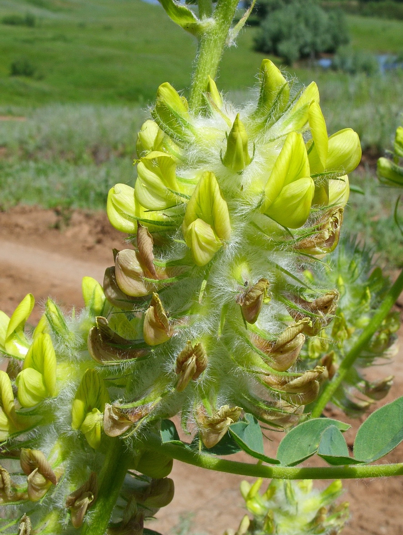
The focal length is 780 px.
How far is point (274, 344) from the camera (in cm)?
16.3
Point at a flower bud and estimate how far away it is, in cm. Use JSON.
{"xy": [289, 185], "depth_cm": 15.2}
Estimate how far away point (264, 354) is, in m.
0.161
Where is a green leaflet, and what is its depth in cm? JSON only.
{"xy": [305, 440], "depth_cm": 17.6}
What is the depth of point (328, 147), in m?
0.158
